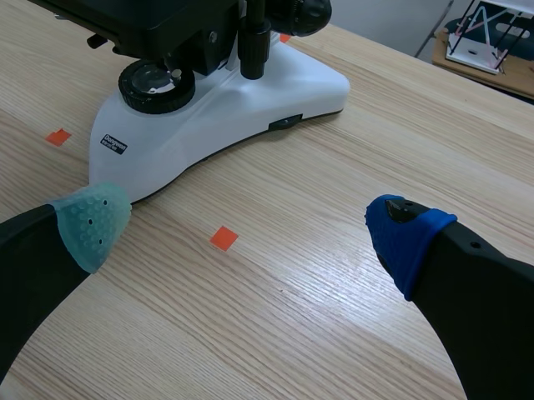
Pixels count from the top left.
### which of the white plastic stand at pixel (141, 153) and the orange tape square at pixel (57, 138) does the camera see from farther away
orange tape square

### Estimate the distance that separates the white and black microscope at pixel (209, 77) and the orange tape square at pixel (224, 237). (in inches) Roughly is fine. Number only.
6

